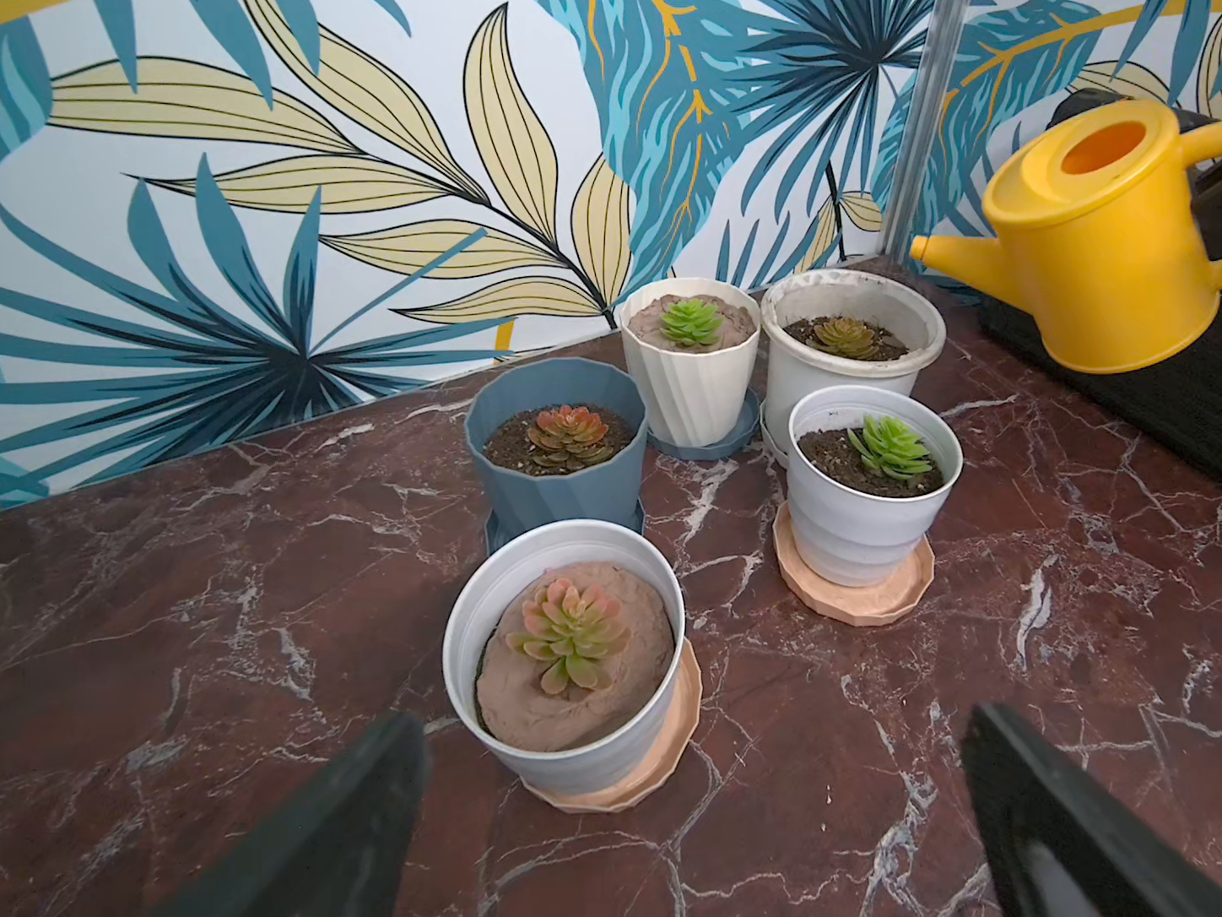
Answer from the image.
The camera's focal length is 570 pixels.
The physical width of the white pot located at [860, 531] comes out to 5.1 inches.
In this image, the depth of the white pot located at [860, 531] is roughly 16.1 inches.
The camera is separated from the blue-grey faceted pot located at [596, 492] by 15.8 inches.
